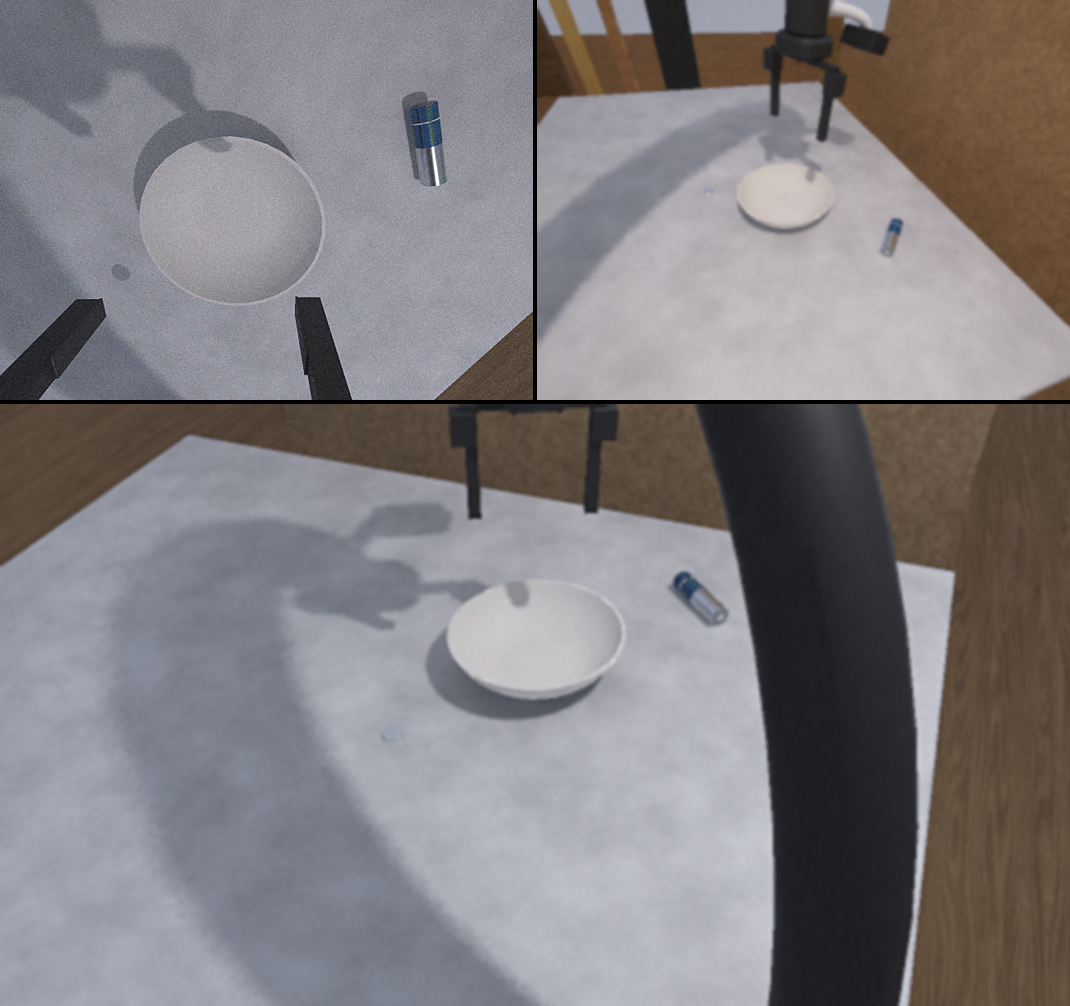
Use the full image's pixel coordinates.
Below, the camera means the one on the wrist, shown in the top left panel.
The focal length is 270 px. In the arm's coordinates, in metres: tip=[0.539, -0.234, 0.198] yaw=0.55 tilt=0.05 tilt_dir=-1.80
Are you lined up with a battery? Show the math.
Battery: pixel (428, 143)
Going straight down, the gripper lands at: (238, 198)
Error right in the image ≈ 0.161 m
Error up in the image ≈ 0.055 m
Image right, in the arm's axes = (cos(yaw), sin(yaw)) = (cos(0.55), sin(0.55)) = (0.853, 0.523)
Image up, in the arm's axes = (-sin(yaw), cos(yaw)) = (-0.523, 0.853)
Move = error right × image right + error up × image up = 0.161 × (0.853, 0.523) + 0.055 × (-0.523, 0.853) = (0.109, 0.131) m
Target = tip + move = (0.539, -0.234) + (0.109, 0.131) = (0.648, -0.103) m
Length of the move = √(0.109² + 0.131²) = 0.170 m
Lined up (within 0.02 m)? 0.170 ≥ 0.02, so no
